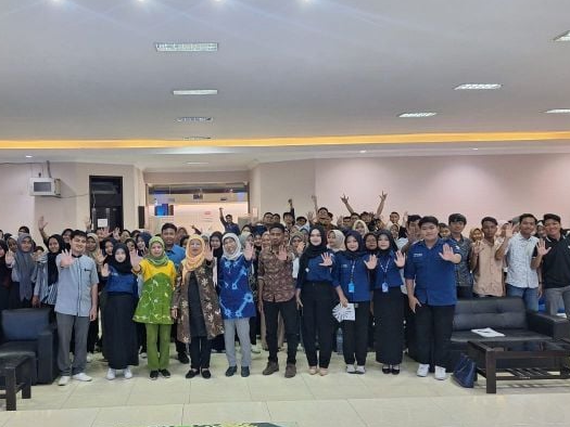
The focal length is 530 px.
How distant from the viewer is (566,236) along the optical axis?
703 cm

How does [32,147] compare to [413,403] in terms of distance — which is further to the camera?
[32,147]

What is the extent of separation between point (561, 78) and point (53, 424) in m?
6.90

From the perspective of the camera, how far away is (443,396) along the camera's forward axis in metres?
5.11

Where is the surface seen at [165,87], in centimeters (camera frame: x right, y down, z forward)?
(-150, -159, 655)

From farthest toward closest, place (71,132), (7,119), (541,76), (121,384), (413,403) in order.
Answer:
(71,132) > (7,119) > (541,76) > (121,384) > (413,403)

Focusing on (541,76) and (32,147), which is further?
(32,147)

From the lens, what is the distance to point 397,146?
41.3ft

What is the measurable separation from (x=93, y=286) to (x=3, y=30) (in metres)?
2.73

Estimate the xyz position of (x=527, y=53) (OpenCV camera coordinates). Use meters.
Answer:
(2.51, -1.67, 5.83)

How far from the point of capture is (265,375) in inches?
226

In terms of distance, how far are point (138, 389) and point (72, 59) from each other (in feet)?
11.4

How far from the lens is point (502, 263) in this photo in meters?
6.76

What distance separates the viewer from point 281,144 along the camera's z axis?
12043 millimetres

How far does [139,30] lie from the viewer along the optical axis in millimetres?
4596

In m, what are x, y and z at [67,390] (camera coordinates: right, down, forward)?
(-2.25, 1.84, 5.27)

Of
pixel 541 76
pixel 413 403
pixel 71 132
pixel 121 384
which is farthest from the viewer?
pixel 71 132

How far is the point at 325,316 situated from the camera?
5753 millimetres

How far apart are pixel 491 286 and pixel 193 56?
14.6 feet

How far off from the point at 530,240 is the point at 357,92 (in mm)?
2873

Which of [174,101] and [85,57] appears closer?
[85,57]

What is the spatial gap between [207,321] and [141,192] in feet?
34.3

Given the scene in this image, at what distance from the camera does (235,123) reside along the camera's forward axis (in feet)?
31.1
